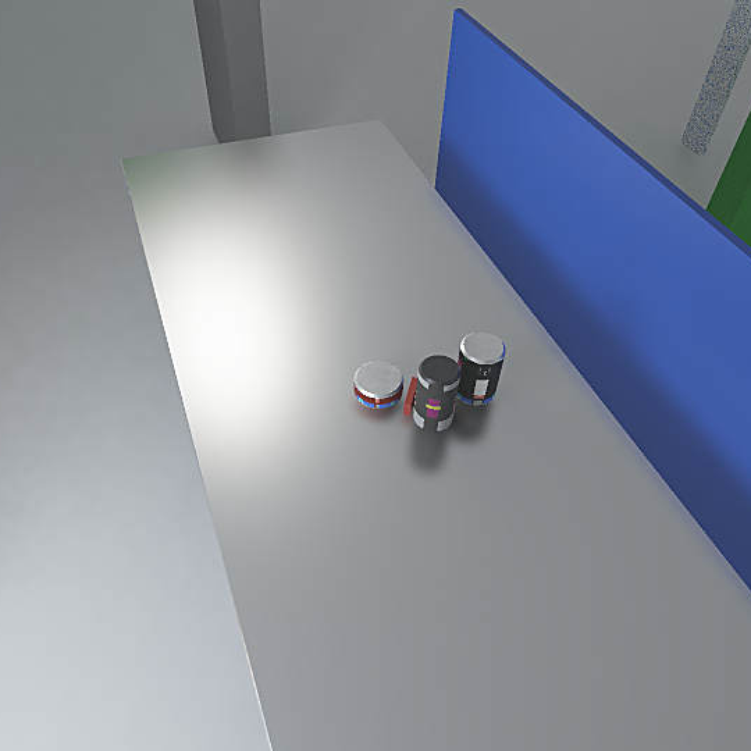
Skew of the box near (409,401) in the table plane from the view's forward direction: 12 degrees
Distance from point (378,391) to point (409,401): 5.4 cm
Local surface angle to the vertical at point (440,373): 90 degrees
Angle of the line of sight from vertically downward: 43 degrees
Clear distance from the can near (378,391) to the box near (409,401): 1.0 cm
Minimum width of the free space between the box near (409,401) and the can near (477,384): 6.1 cm
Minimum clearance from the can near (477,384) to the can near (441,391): 2.9 cm
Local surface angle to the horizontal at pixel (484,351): 0 degrees
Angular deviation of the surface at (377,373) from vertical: 90 degrees
